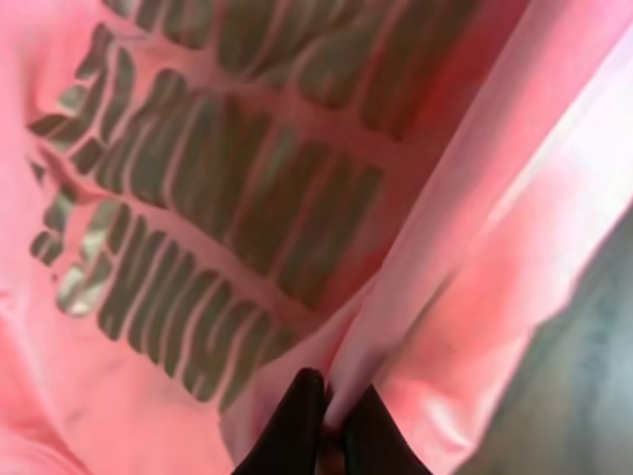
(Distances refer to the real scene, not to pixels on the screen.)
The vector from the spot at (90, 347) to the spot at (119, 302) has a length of 0.033 m.
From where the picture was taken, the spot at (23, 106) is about 0.211 m away.
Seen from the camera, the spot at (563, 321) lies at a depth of 0.137 m.
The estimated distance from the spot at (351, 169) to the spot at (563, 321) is 0.086 m.
